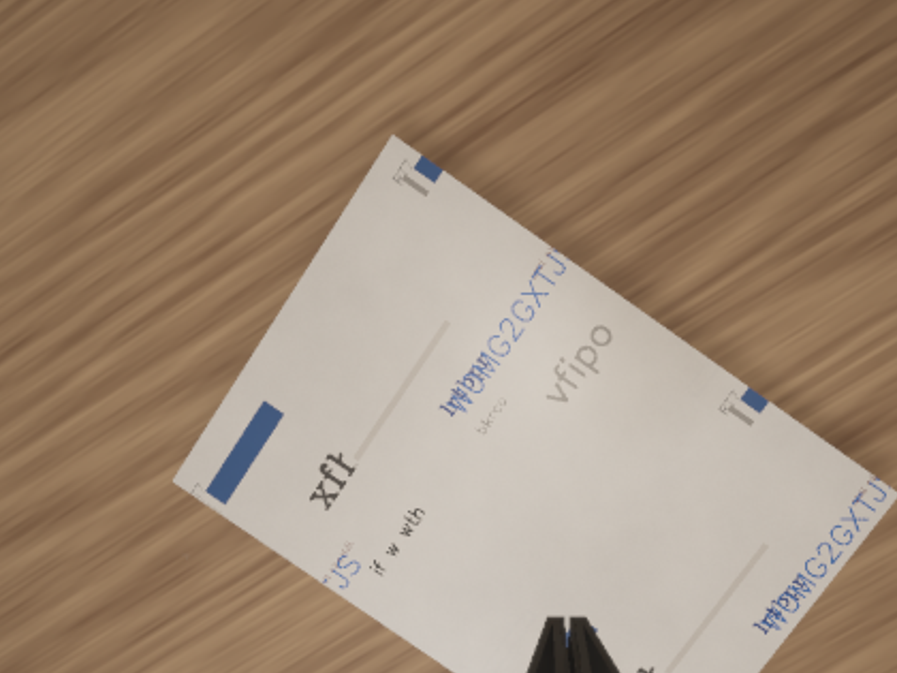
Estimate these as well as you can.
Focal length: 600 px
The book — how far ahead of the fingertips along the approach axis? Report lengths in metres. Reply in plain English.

0.068 meters along the approach axis.

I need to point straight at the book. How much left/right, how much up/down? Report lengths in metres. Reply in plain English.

Move 0.010 meters to the left and 0.027 meters up to align with the book.

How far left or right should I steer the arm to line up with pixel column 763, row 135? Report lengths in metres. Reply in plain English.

About 0.066 meters to the right, I think.

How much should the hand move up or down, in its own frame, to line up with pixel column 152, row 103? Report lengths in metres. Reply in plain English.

Target offset 0.142 meters up.

